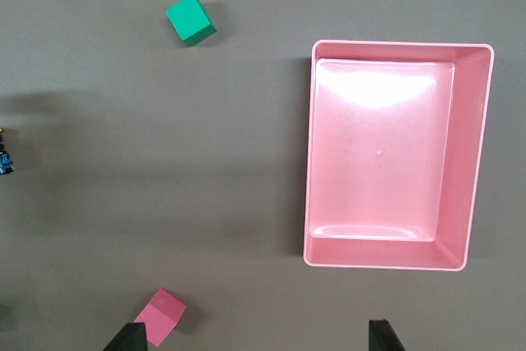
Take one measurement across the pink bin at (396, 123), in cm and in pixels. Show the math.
Real span ≈ 25.4 cm
Edge pixels: (309, 151), (479, 158)
Span in pixels = √((479 - 309)² + (158 - 151)²) = 170 px
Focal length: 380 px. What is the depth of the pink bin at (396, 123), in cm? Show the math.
Depth = focal length · real span / span in pixels = 380 · 25.4 / 170 = 56.8 cm
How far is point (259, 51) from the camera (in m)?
0.596
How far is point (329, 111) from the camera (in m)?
0.612
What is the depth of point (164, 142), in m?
0.633
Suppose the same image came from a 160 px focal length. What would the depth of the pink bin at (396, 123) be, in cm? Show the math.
Depth = focal length · real span / span in pixels = 160 · 25.4 / 170 = 23.9 cm
